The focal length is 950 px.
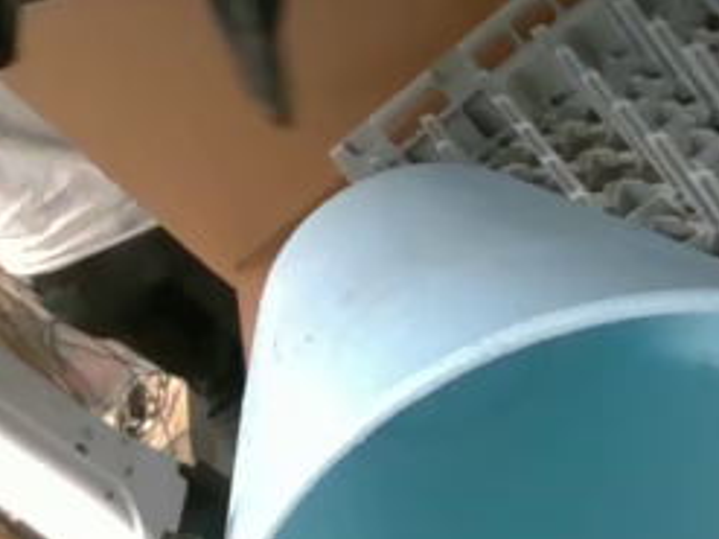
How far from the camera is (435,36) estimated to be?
0.92 meters

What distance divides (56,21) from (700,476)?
0.84 metres

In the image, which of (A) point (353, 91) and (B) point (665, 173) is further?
(A) point (353, 91)

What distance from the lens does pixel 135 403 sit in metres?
2.73

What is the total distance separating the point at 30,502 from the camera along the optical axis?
45.9 centimetres

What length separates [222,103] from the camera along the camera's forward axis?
3.075 ft

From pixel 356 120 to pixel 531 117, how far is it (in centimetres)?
26.1

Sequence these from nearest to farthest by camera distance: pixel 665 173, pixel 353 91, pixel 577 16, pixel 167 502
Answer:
pixel 167 502, pixel 665 173, pixel 577 16, pixel 353 91

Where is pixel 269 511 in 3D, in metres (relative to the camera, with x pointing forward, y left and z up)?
(0.082, 0.008, -0.021)

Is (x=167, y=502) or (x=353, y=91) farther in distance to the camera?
(x=353, y=91)

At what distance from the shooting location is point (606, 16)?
0.76 m

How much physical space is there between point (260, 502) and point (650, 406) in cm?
8.5

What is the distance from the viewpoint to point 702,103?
0.68 metres

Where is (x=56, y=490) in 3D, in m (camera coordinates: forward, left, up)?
(0.457, 0.151, -0.110)

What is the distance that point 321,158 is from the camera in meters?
0.99

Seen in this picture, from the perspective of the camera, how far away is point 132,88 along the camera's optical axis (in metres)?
0.92

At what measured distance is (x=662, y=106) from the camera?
28.17 inches

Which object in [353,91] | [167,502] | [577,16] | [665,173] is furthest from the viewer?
[353,91]

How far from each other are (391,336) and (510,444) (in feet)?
0.26

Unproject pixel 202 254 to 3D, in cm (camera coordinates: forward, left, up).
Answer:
(103.9, 17.7, 1.6)

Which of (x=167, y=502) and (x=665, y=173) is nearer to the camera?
(x=167, y=502)

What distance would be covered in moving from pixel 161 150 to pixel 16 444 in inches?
22.11

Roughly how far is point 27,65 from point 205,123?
0.608ft
